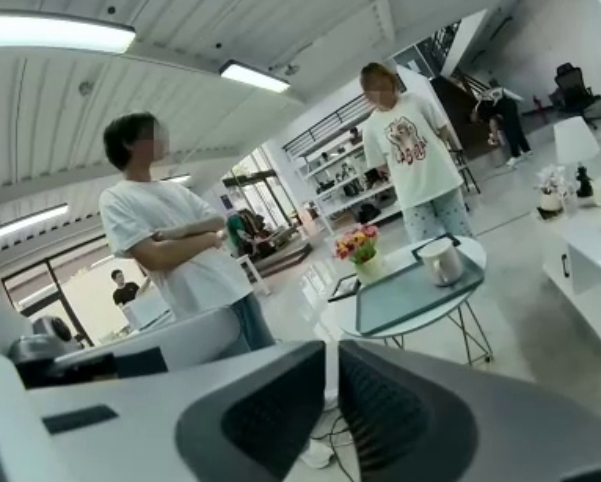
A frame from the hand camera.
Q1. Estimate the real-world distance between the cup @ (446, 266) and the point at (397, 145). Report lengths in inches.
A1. 38 inches

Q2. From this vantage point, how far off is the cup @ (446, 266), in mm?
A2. 484 millimeters

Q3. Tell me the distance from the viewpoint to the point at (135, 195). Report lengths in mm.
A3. 774 millimeters

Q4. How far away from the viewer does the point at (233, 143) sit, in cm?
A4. 453 centimeters

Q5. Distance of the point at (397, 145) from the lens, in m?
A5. 1.21 meters

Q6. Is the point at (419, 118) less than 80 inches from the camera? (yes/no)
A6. yes

